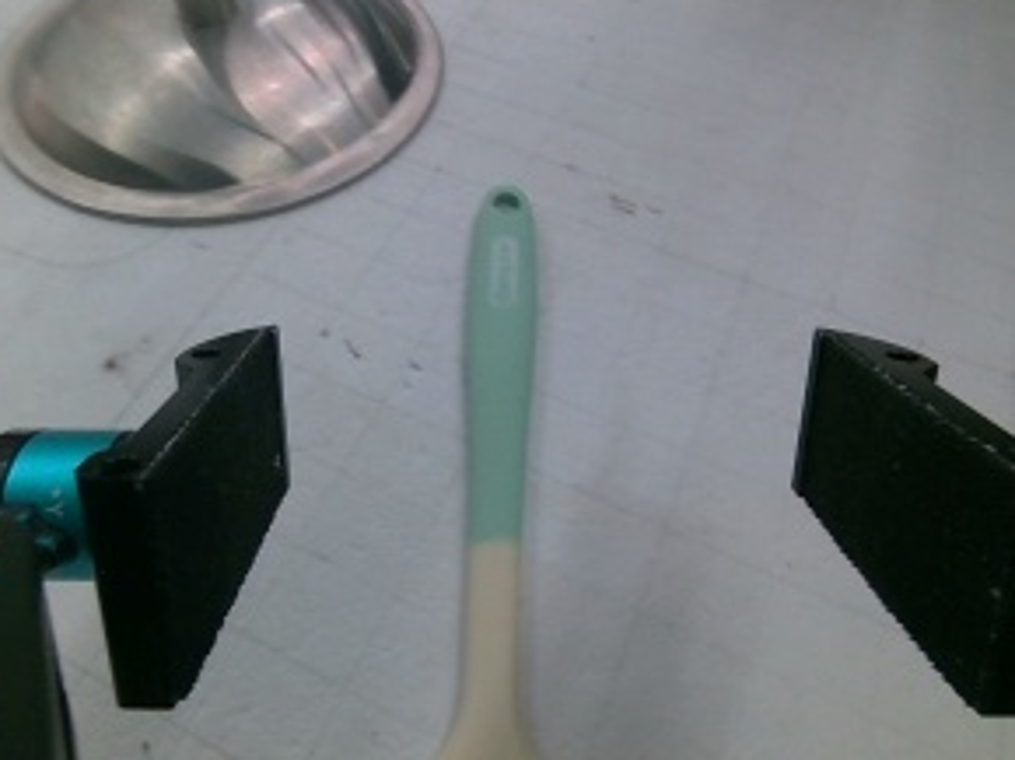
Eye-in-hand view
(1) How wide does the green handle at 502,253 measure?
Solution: 0.017 m
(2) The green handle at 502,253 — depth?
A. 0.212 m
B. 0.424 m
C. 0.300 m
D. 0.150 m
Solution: A.
